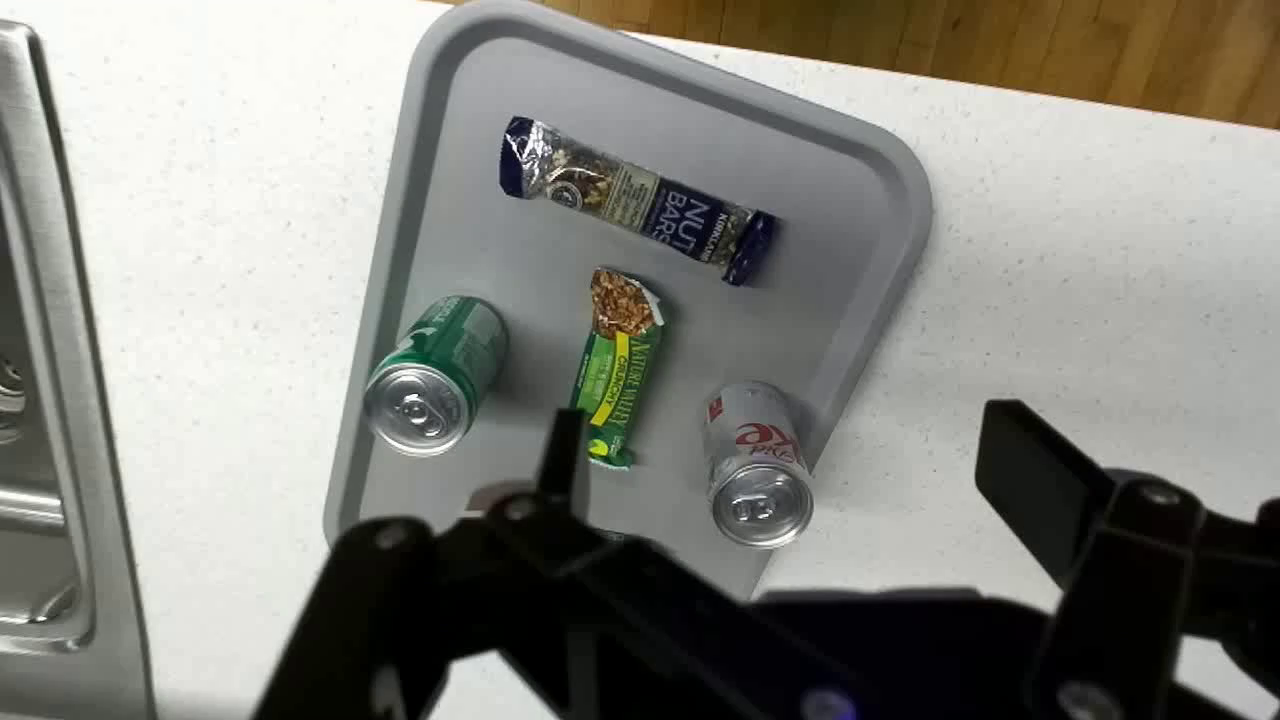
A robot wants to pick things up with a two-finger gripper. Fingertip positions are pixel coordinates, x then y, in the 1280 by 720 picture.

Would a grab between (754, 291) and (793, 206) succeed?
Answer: No

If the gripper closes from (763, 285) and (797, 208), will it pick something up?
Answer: No

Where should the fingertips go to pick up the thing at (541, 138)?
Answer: [[620, 239], [654, 150]]

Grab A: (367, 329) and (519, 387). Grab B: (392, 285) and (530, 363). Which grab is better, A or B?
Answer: A

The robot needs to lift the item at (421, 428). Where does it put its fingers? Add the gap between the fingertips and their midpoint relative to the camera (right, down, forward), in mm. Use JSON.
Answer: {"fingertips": [[372, 344], [493, 423]], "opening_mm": 77, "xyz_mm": [-117, 18, 400]}

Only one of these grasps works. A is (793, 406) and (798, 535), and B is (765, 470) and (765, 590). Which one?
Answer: A

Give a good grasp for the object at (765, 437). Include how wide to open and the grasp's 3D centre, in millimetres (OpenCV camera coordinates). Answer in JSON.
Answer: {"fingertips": [[690, 486], [825, 465]], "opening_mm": 77, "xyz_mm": [63, 71, 416]}

